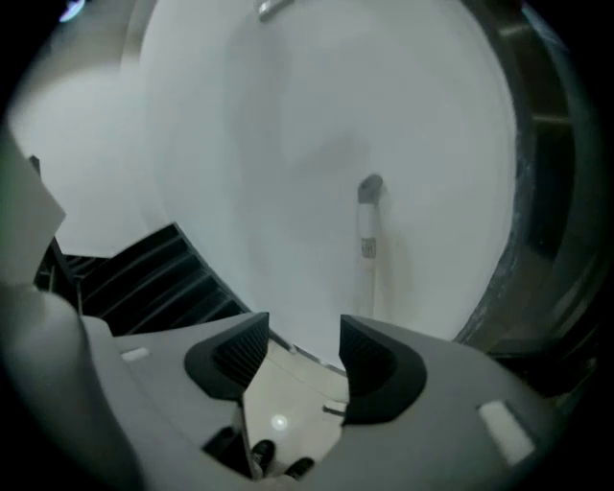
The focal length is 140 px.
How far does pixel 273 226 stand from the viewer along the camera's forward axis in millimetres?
339

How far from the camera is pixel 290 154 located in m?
0.228

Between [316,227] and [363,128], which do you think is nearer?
[363,128]

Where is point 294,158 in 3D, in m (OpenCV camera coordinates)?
(-0.022, -0.147, 0.228)

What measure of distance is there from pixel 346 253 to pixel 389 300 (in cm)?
13.3

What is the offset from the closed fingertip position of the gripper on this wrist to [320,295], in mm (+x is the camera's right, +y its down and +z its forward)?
(43, 85, 262)

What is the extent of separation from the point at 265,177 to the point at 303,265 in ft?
0.711

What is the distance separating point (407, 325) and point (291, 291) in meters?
0.328

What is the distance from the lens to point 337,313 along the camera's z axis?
0.367 meters

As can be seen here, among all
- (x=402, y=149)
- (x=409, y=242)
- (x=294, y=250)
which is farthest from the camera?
(x=294, y=250)

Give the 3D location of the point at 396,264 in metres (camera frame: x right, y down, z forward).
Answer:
(0.150, 0.034, 0.219)

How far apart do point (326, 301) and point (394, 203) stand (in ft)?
0.951

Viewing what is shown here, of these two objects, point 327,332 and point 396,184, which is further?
point 327,332

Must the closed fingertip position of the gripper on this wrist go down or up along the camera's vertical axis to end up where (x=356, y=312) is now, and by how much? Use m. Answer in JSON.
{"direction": "down", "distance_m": 0.113}

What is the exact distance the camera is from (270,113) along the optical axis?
0.204 m

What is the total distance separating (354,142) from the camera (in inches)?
6.66

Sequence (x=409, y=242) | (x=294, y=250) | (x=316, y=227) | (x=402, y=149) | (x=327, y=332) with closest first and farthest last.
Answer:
(x=402, y=149) < (x=409, y=242) < (x=316, y=227) < (x=294, y=250) < (x=327, y=332)

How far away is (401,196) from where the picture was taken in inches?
6.71

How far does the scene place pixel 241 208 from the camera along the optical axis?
1.246 ft

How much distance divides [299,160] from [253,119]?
0.141 meters

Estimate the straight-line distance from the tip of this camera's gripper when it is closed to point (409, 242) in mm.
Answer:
190

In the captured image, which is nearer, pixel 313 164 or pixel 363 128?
pixel 363 128

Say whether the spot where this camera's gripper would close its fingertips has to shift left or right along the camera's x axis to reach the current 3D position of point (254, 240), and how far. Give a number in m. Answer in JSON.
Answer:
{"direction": "left", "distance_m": 0.149}

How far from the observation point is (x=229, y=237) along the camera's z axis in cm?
50.1

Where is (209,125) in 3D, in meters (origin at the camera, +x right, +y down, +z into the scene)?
(-0.275, -0.335, 0.293)

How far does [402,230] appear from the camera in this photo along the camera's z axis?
0.191 metres

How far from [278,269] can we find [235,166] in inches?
12.00
